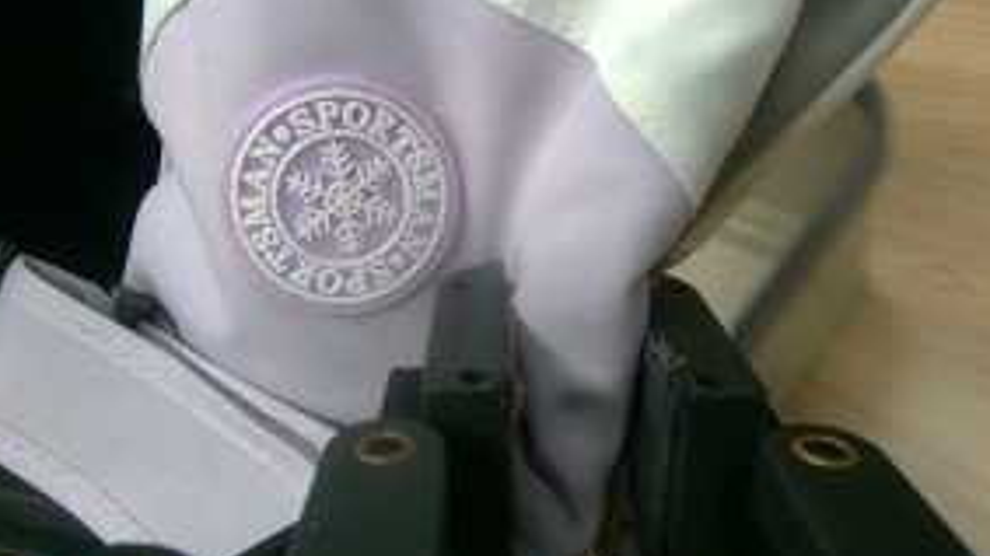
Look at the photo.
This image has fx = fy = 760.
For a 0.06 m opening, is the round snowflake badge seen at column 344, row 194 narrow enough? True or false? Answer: True.
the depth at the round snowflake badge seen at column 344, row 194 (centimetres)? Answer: 8.9 cm.
